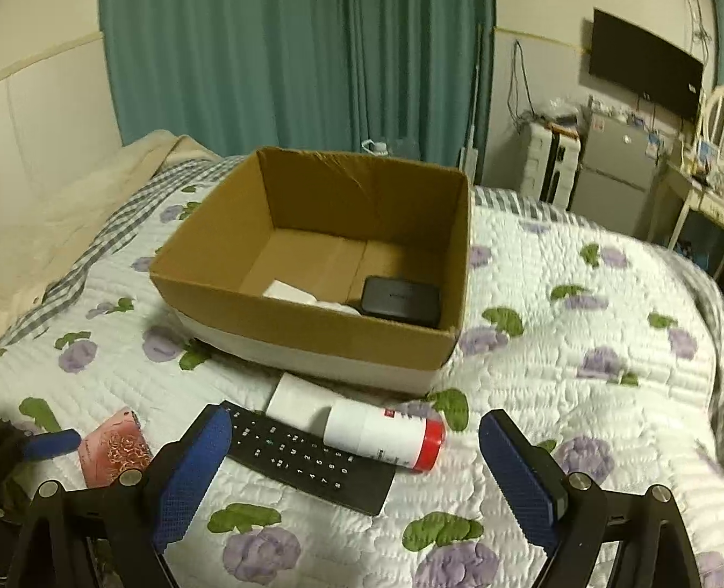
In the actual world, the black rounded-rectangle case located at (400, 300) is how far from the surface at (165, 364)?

~205mm

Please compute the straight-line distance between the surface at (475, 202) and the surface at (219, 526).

~452mm

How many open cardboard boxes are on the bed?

Just one

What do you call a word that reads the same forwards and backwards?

A palindrome

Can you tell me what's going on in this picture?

An open cardboard box sits on a bed with a flowered quilt, with a black remote or keypad, a white bottle with a red end and other small items around it, while gripper jaws reach in from the bottom edge.

